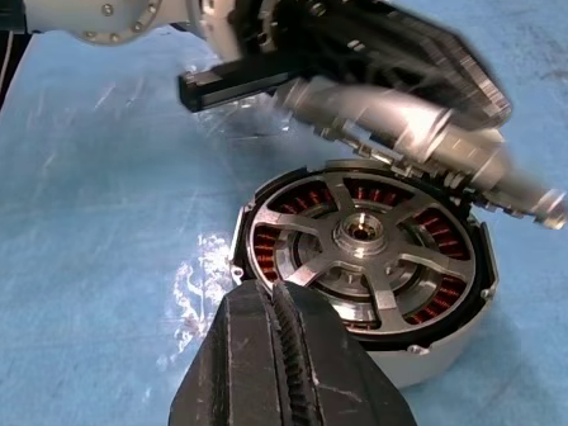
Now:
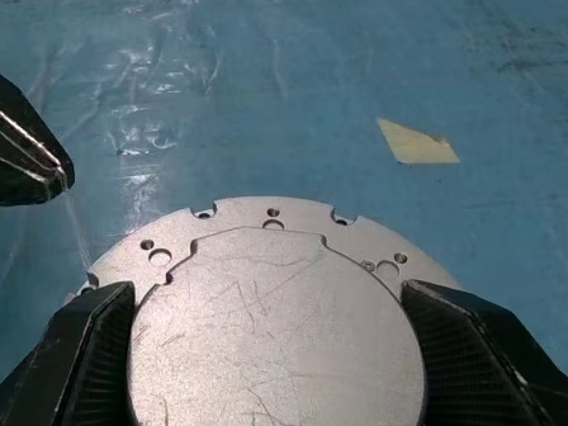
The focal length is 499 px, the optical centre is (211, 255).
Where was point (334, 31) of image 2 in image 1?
hidden
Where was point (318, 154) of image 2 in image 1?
hidden
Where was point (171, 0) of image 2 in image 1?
hidden
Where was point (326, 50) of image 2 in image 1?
hidden
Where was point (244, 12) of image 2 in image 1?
hidden
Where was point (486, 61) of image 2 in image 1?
[530, 72]
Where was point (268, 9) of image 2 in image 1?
hidden
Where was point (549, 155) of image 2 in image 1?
out of view
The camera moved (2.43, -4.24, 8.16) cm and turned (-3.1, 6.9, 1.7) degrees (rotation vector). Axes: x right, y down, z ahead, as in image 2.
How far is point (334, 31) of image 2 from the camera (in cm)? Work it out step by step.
Match in image 1: hidden, so can't triangulate
Depth by eye ≈ 25.1 cm
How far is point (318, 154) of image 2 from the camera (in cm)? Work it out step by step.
Match in image 1: hidden, so can't triangulate
Depth by eye ≈ 19.3 cm
